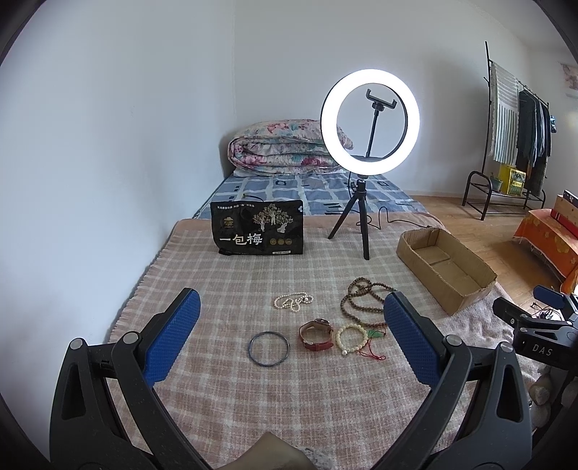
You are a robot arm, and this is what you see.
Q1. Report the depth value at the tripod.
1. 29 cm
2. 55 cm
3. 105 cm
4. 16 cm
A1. 2.

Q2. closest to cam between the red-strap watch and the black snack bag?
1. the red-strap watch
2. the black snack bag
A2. 1.

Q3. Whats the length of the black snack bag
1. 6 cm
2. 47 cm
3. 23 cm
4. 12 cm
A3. 3.

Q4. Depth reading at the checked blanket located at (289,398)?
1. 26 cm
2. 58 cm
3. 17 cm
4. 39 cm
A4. 1.

